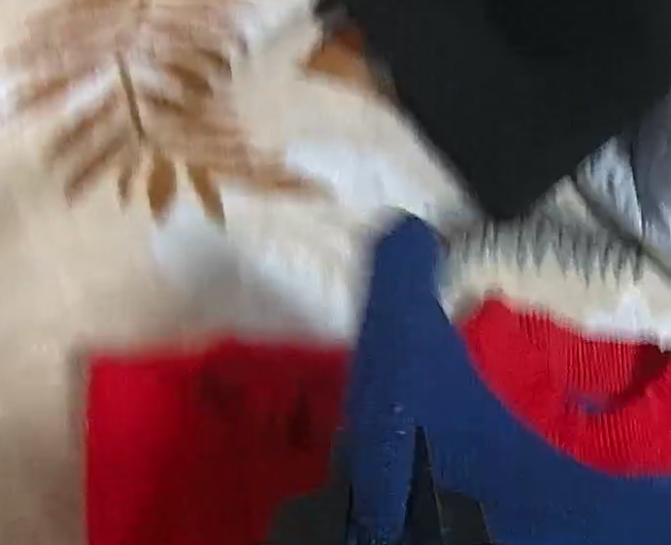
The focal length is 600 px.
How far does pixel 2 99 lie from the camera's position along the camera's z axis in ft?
0.57

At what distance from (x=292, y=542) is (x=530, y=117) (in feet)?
0.80

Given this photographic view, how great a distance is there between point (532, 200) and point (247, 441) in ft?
0.66

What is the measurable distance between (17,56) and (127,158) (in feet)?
0.20

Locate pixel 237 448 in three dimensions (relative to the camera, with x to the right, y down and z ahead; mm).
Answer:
(-25, 44, 145)

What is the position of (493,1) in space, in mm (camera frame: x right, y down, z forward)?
(75, -132, 263)

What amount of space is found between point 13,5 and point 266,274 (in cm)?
15.0

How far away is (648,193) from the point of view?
1.102 feet

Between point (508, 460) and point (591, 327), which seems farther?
point (591, 327)

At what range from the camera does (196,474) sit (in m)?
0.14

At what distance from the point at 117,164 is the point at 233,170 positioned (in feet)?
0.15

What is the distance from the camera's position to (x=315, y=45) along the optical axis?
291 millimetres

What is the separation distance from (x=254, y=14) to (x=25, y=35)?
0.11 metres

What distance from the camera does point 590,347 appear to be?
26.6 cm

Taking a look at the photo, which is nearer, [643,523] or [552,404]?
[643,523]

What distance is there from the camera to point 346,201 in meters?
0.24

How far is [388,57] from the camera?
291mm

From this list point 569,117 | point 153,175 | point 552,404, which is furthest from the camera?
point 569,117

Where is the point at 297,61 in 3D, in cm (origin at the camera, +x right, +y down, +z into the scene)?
(-1.9, -10.2, 27.7)

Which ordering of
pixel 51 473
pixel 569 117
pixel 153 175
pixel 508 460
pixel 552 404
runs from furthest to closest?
pixel 569 117, pixel 552 404, pixel 153 175, pixel 508 460, pixel 51 473

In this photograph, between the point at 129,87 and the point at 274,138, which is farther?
the point at 274,138

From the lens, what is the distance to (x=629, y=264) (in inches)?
13.68

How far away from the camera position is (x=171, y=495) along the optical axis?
13.3 cm
